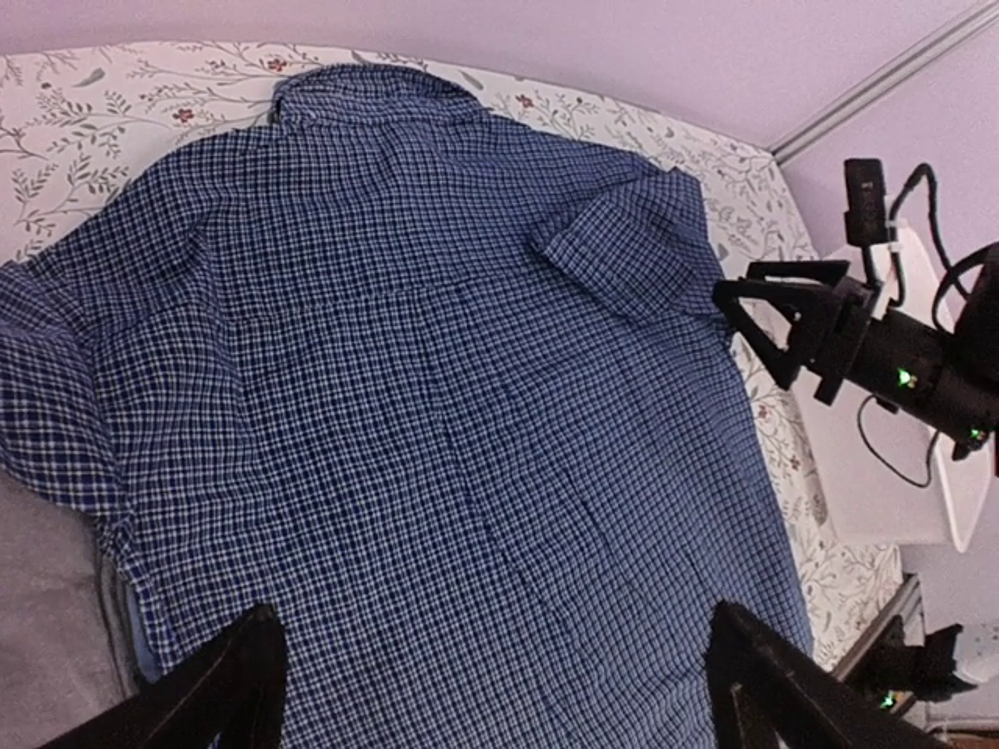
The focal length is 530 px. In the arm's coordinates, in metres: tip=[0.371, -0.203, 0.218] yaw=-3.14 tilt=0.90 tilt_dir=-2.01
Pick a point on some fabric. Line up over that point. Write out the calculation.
Fabric: pixel (383, 370)
Going straight down, the gripper lands at: (316, 575)
Offset right in the picture ≈ 0.034 m
Offset up in the picture ≈ 0.126 m
Picture right, in the arm's axes = (cos(yaw), sin(yaw)) = (cos(-3.14), sin(-3.14)) = (-1.000, -0.002)
Picture up, in the arm's axes = (-sin(yaw), cos(yaw)) = (0.002, -1.000)
Move = offset right × picture right + offset up × picture up = 0.034 × (-1.000, -0.002) + 0.126 × (0.002, -1.000) = (-0.034, -0.126) m
Target = tip + move = (0.371, -0.203) + (-0.034, -0.126) = (0.337, -0.329) m
Length of the move = √((-0.034)² + (-0.126)²) = 0.131 m
Lined up before moving (within 0.02 m)? 0.131 ≥ 0.02, so no
